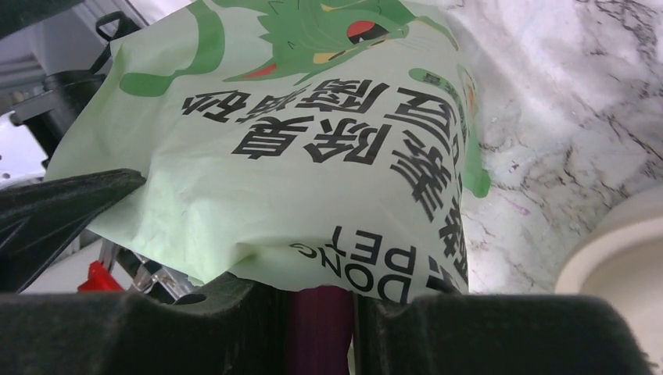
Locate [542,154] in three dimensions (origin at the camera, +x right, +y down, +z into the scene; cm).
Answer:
(14.6, -2.5, 23.5)

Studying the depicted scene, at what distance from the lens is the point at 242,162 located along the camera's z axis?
104 mm

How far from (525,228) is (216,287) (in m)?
0.260

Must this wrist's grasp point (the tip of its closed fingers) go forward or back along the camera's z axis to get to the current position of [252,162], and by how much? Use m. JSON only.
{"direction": "back", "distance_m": 0.046}

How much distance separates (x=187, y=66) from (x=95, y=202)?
0.089 metres

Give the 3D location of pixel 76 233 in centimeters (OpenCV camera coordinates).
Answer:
(-10.6, 1.8, 13.9)

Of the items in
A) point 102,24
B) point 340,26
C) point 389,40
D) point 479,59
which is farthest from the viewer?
point 102,24

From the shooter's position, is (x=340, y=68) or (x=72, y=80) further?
(x=72, y=80)

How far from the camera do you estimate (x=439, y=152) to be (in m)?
0.109

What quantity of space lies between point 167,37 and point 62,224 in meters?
0.112

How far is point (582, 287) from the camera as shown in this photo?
17.7 centimetres

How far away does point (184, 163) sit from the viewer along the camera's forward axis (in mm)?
113

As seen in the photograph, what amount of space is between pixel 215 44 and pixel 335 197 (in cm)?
14.2

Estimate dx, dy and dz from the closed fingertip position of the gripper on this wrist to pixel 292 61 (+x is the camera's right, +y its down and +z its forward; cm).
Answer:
(-1.7, -8.6, 2.8)

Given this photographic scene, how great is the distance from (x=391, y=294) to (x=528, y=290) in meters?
0.275

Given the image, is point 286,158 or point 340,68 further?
point 340,68

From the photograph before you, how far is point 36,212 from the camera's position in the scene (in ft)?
0.376

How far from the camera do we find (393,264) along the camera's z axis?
3.19 inches

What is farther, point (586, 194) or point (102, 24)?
point (102, 24)

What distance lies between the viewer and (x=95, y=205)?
0.421 feet

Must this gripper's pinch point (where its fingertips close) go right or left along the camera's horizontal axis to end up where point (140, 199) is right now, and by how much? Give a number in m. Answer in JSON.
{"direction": "left", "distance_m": 0.069}

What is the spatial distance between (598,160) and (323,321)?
225 millimetres

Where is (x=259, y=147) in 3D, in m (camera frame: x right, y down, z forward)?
(-0.023, -0.013, 0.108)

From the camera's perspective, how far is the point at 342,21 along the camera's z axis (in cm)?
19.4

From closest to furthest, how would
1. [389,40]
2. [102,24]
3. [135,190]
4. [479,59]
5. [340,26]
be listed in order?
1. [135,190]
2. [389,40]
3. [340,26]
4. [479,59]
5. [102,24]

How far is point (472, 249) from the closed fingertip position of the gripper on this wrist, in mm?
205

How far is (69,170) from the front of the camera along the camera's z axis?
0.152 metres
